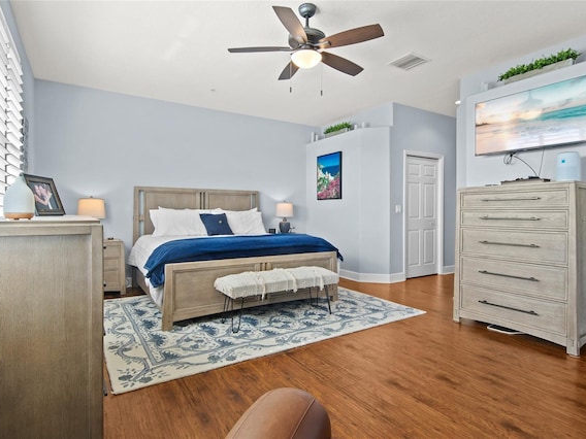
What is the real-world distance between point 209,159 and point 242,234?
142cm

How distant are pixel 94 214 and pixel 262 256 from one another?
238 cm

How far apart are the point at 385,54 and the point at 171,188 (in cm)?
349

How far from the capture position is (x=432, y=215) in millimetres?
5835

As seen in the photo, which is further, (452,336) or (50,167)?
(50,167)

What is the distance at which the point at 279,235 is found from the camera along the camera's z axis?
428 cm

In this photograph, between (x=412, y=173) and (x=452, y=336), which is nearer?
(x=452, y=336)

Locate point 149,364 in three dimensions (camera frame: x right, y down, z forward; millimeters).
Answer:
(-1019, 1026, 2407)

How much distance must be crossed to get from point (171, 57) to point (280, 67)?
1179 mm

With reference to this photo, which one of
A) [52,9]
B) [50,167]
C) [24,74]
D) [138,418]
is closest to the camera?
[138,418]

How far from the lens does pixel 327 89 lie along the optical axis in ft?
15.1

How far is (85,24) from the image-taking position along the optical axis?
3.02m

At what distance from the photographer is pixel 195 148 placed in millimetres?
5435

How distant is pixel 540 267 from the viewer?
2.83 metres

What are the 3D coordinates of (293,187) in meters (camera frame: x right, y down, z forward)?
(0.01, -0.62, 6.48)

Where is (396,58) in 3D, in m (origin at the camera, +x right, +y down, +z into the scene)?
(1.11, -1.73, 3.68)

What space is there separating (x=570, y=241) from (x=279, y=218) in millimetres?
4387

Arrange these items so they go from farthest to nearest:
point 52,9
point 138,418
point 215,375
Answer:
point 52,9, point 215,375, point 138,418

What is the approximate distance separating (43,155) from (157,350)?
3319 mm

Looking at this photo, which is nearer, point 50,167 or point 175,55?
point 175,55

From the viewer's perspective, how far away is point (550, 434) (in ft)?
5.53

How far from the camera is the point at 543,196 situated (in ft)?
9.27

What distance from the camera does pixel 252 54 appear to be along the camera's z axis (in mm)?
3569
